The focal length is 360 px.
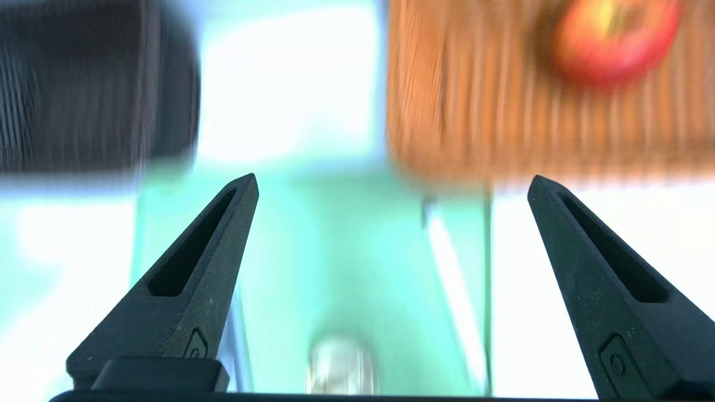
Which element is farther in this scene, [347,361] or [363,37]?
[363,37]

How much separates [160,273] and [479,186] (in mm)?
227

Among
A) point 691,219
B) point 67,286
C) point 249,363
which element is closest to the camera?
point 691,219

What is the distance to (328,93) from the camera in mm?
384

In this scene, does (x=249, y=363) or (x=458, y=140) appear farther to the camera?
(x=249, y=363)

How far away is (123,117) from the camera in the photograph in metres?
0.427

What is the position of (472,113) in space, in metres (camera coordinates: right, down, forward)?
(0.103, -0.083, 0.332)

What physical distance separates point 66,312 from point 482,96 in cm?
52.2

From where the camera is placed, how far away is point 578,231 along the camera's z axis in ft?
0.295

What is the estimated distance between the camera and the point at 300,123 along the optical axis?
15.23 inches

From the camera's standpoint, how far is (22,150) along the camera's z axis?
451 mm

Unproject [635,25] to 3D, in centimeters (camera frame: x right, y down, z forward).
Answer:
(19.3, -12.4, 25.1)

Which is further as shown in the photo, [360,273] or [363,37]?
[363,37]

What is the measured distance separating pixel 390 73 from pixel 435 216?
0.136m

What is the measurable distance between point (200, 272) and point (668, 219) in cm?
36.3

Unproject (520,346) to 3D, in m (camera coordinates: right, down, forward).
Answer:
(0.138, 0.123, 0.310)

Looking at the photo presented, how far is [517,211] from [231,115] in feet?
1.044

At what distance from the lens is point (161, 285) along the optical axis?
0.259 ft

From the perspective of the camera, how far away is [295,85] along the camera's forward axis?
395mm

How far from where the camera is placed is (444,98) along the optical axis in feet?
1.110

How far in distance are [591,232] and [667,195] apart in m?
0.286

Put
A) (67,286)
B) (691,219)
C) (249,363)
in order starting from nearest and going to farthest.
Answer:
(691,219) → (249,363) → (67,286)

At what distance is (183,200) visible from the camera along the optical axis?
0.405 m
